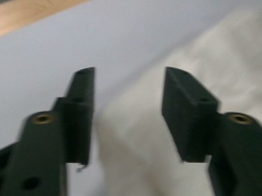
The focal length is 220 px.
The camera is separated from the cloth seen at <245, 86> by 24.9 cm.
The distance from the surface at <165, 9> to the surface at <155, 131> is 21.0 cm.
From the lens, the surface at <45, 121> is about 7.8 cm away.
